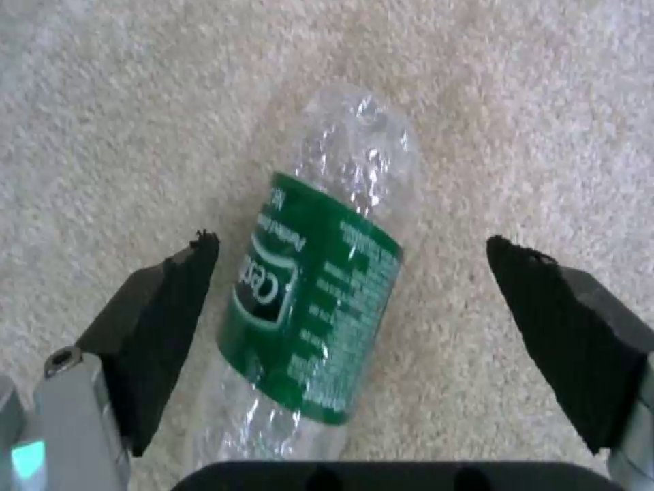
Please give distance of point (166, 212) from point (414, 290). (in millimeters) 135
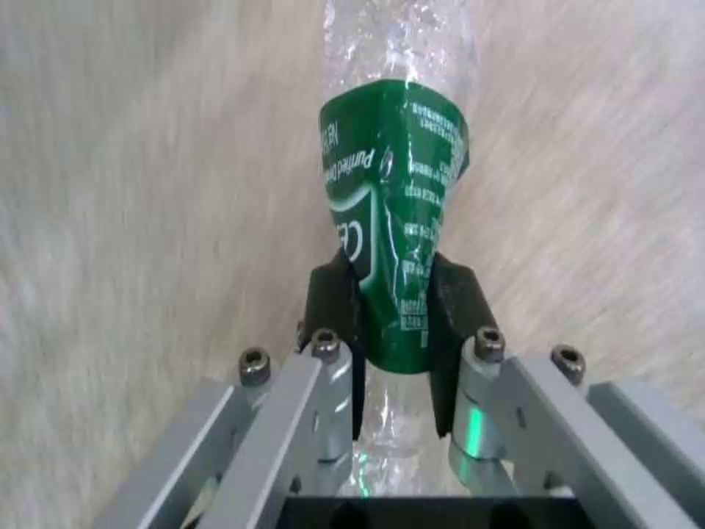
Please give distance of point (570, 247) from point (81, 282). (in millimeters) 310
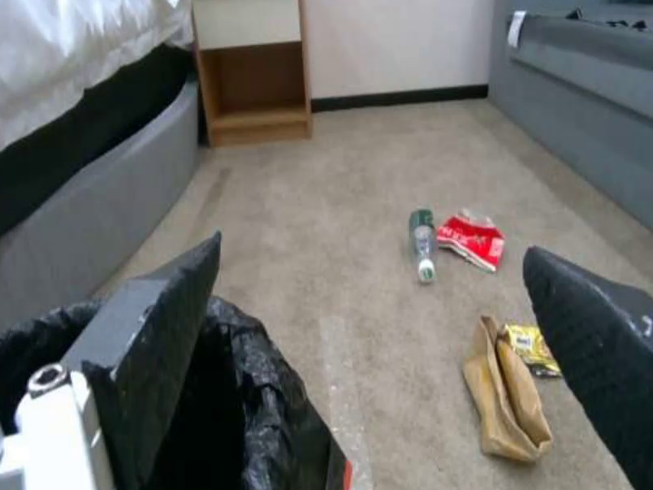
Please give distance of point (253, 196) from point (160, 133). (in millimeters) 279
